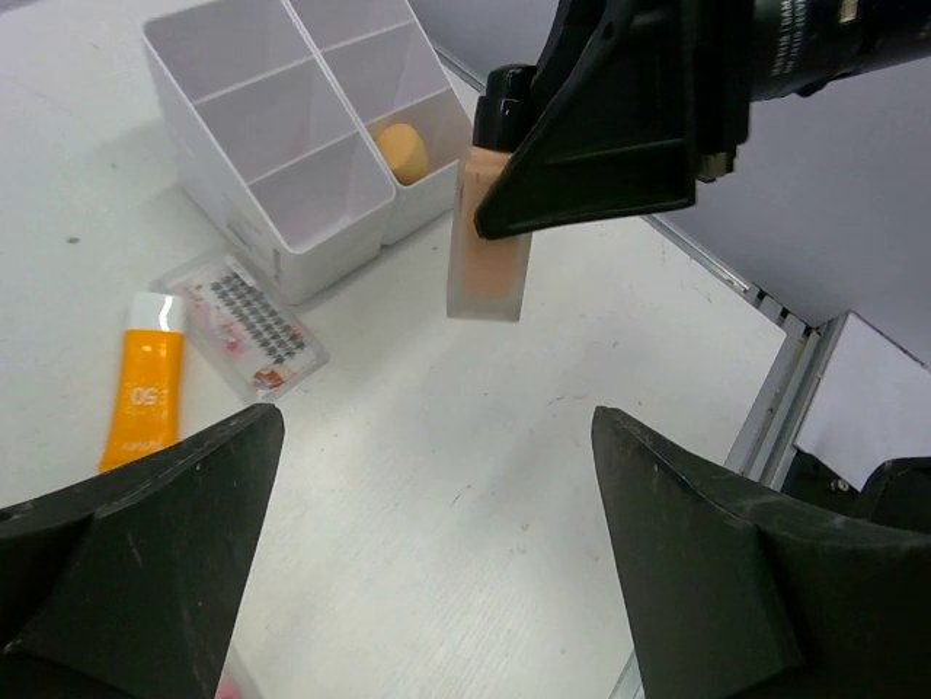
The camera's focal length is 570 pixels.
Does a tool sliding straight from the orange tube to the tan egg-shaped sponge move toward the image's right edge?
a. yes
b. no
a. yes

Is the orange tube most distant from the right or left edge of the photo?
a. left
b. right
b. right

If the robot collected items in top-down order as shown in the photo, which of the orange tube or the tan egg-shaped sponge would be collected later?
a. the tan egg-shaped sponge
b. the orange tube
b. the orange tube

